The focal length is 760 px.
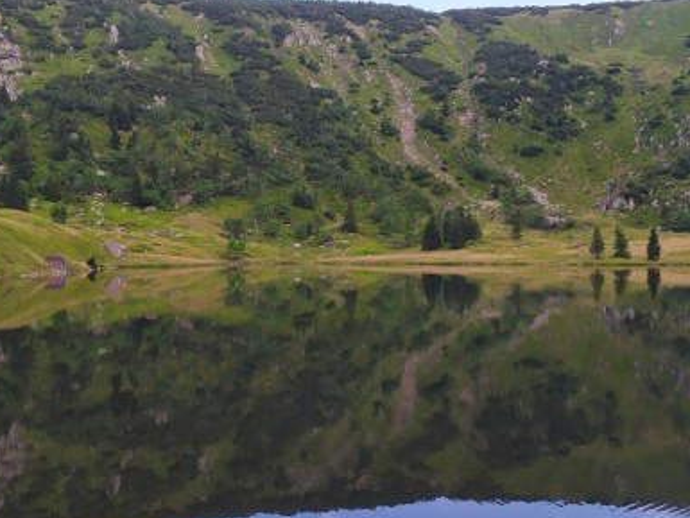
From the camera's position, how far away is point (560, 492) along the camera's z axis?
23.7m

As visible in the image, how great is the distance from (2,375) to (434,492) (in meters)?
24.8

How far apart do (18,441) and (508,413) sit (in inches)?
776

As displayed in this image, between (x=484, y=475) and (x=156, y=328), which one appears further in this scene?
(x=156, y=328)

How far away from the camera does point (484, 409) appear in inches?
1331

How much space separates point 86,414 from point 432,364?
19.8 m

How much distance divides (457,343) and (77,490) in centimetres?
3231

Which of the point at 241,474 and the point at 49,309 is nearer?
the point at 241,474

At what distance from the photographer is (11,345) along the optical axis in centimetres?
4681

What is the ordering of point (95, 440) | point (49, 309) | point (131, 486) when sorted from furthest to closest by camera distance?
1. point (49, 309)
2. point (95, 440)
3. point (131, 486)

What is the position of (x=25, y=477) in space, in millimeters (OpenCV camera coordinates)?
(-10020, 6874, 23712)

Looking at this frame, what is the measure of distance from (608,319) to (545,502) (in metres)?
41.7

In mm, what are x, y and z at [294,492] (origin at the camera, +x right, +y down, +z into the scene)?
(-1544, 7130, 23382)

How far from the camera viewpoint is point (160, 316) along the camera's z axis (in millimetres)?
63459

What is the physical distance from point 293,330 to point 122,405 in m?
23.4

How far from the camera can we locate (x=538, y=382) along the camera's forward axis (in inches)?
1539

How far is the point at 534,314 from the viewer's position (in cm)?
6618

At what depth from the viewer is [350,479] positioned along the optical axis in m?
24.6

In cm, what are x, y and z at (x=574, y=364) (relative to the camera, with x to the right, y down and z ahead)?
(1283, 594, 4331)

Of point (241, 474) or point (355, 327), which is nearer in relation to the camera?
point (241, 474)

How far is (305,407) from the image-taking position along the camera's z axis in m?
33.5

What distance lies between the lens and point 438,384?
38.4m

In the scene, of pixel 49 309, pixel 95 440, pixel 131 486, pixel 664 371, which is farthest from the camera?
pixel 49 309
